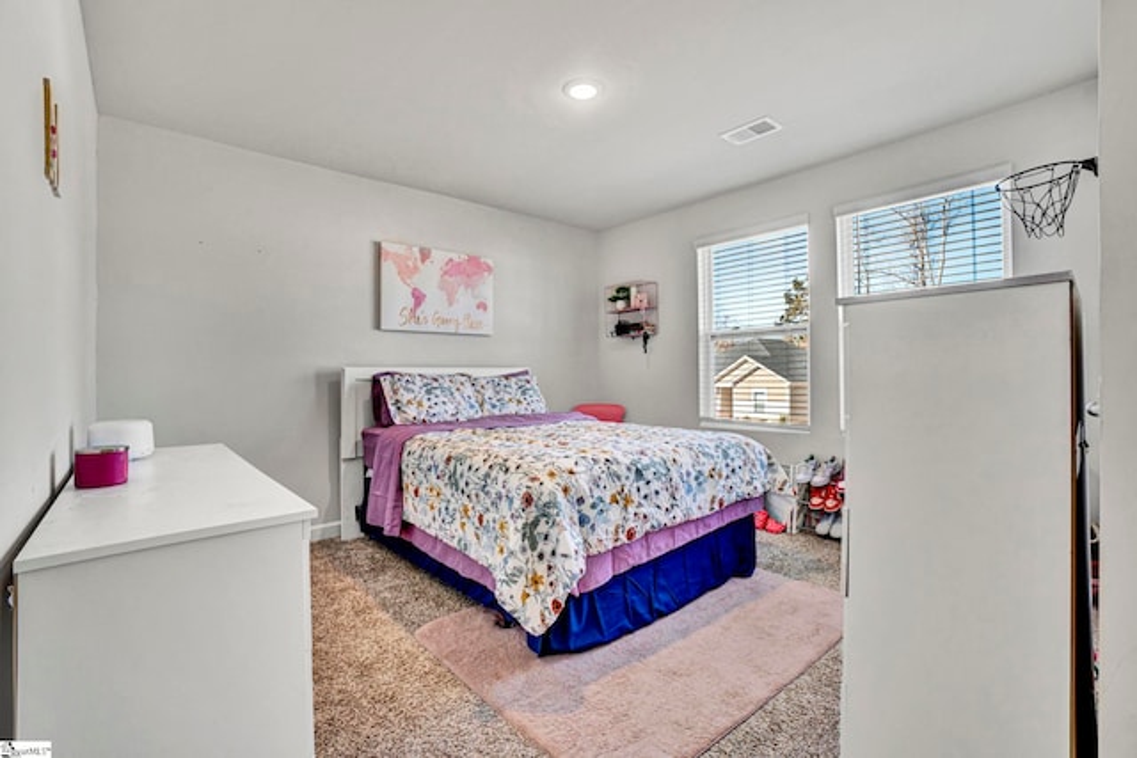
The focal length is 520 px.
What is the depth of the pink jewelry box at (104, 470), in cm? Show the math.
Endpoints: (73, 467), (128, 467)
Actual size: about 14.8 cm
Size in pixels = 128 - 73 = 55 px
Depth = focal length * actual size / size in pixels = 520 * 14.8 / 55 = 139.9 cm
